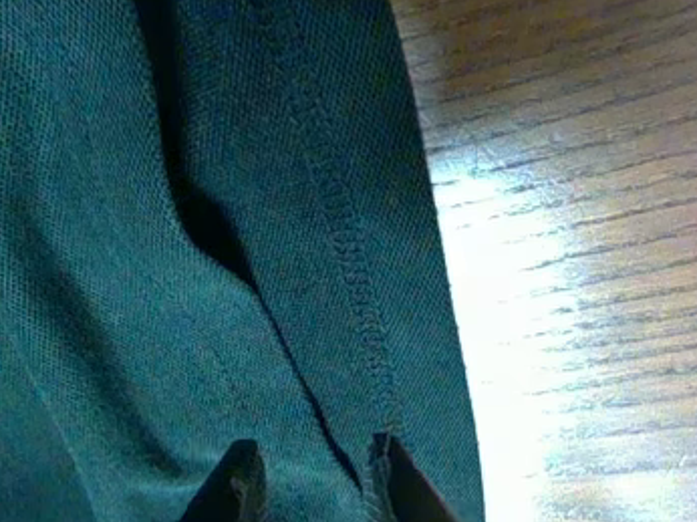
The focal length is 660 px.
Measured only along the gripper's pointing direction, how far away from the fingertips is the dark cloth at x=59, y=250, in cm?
4.0 cm.
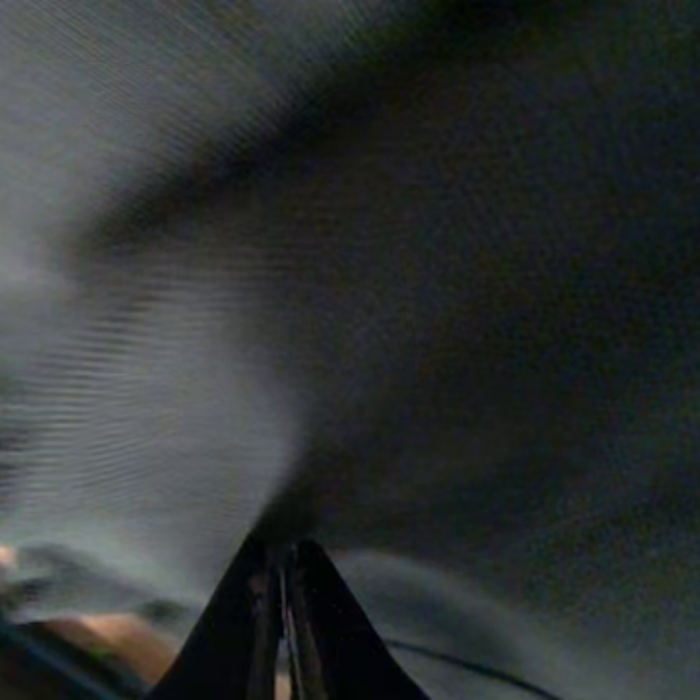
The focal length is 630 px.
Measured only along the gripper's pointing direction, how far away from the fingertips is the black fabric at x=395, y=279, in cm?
1.9 cm.
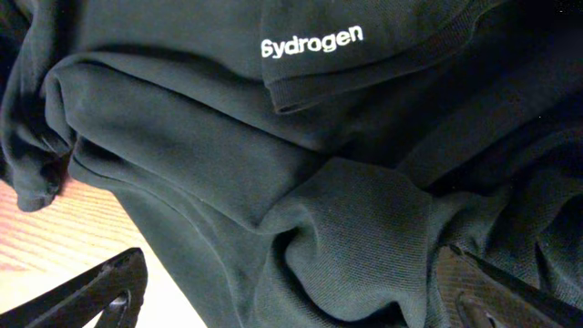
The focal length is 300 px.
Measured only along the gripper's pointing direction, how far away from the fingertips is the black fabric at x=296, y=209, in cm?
4.0 cm.
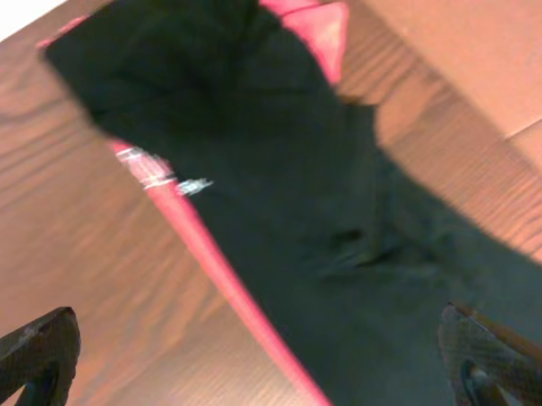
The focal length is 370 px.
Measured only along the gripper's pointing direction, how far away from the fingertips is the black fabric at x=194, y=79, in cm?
29.0 cm.
